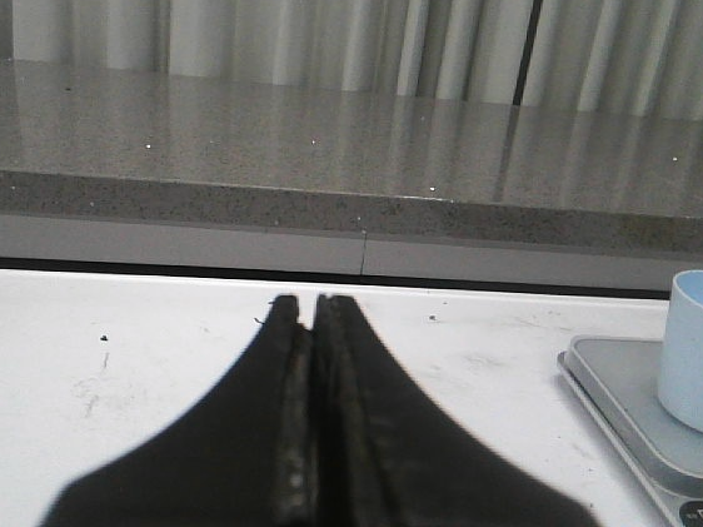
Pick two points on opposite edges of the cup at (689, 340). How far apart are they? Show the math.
Actual span ≈ 9.6 cm
Opposite edges: (689, 271), (689, 424)
Span in the image = 424 - 271 = 153 px
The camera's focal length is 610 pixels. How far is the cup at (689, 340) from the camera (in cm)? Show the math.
Depth = focal length × actual span / span in the image = 610 × 9.6 / 153 = 38.3 cm
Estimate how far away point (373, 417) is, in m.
0.075
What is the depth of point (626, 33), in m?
1.147
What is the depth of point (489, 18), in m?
1.055
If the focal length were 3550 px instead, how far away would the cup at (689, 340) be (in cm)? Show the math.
Depth = focal length × actual span / span in the image = 3550 × 9.6 / 153 = 222.7 cm
